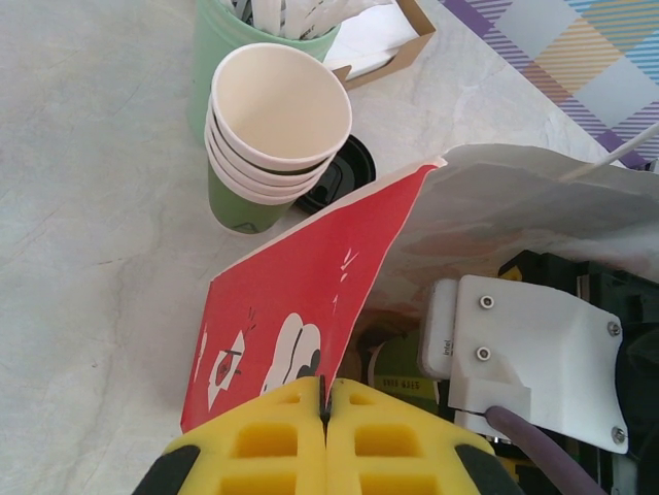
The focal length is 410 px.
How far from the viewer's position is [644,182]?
0.14m

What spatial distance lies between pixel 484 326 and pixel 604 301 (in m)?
0.06

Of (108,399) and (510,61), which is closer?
(108,399)

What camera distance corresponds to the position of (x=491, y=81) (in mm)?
584

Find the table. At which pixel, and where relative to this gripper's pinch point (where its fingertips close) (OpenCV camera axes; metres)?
[93,258], offset (-0.188, -0.027, 0.234)

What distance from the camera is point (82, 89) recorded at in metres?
0.37

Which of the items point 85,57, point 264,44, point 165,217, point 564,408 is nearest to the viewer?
point 564,408

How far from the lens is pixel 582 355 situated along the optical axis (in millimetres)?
147

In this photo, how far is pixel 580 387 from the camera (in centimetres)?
14.4

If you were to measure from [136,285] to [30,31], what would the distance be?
10.35 inches

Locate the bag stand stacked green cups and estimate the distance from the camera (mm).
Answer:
(273, 124), 315 mm

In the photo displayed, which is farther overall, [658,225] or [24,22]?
[24,22]

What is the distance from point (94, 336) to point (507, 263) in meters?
0.29

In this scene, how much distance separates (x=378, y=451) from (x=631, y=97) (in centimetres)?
77.6

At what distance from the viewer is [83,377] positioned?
0.30 meters

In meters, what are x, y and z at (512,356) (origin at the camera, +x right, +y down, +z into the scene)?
(0.069, 0.040, 0.148)

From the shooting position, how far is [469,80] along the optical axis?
22.32 inches

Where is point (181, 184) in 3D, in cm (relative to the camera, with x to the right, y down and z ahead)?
(-13.1, -6.0, 37.3)

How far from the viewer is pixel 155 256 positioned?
13.53 inches
